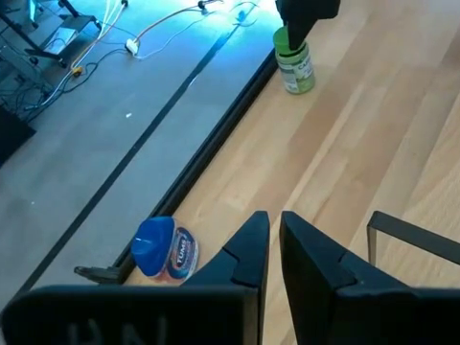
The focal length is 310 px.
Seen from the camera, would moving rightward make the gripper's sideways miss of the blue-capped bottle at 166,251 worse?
Yes
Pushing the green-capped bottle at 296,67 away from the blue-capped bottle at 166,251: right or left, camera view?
Right
